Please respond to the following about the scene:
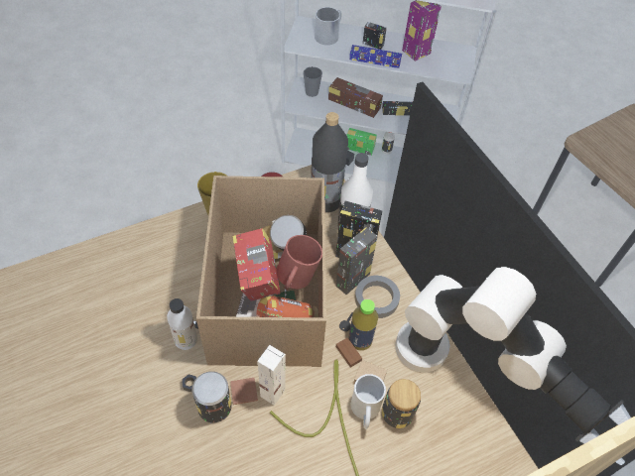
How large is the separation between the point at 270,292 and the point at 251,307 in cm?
13.3

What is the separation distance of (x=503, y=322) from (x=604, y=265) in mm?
1672

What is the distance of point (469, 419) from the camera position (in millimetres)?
1389

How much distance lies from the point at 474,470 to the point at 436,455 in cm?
8.4

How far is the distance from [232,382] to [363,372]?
294 millimetres

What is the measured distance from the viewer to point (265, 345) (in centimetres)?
135.9

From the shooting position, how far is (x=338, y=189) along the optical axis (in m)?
1.65

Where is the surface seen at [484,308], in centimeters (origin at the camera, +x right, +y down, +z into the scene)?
(29.8, 12.6, 112.7)

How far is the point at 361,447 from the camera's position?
4.409 ft

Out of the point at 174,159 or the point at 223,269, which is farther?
the point at 174,159

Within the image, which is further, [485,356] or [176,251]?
[485,356]

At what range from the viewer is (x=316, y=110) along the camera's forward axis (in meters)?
2.58

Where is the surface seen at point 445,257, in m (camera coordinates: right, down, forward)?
(0.400, 0.060, 1.965)

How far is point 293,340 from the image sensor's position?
52.78 inches

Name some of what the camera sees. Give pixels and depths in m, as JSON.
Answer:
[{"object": "jar", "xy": [401, 403], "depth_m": 1.287}, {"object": "can", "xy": [286, 230], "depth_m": 1.510}, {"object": "box", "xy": [271, 375], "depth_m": 1.263}]

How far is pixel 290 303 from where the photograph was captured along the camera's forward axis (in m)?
1.41

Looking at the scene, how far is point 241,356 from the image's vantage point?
140.2 centimetres

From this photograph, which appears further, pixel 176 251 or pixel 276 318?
pixel 176 251
